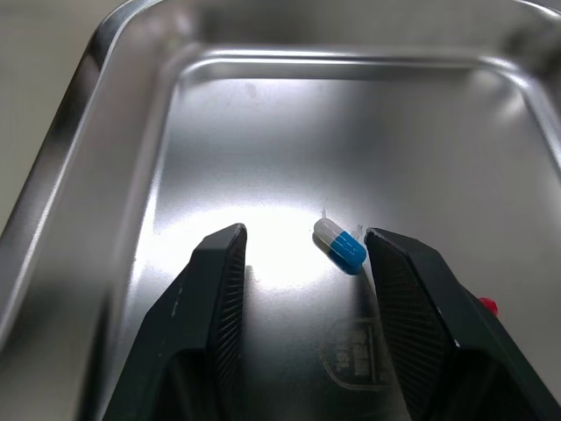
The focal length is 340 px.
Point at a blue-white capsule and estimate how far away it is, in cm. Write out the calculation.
Location: (345, 249)
Endpoints: (315, 223), (361, 264)
Apparent span = √((361 - 315)² + (264 - 223)²) = 62 px
True span ≈ 1.9 cm
Depth = focal length × true span / apparent span = 340 × 1.9 / 62 = 10.4 cm
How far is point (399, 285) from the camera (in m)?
0.078
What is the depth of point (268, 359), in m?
0.094
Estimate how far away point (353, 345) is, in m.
0.095
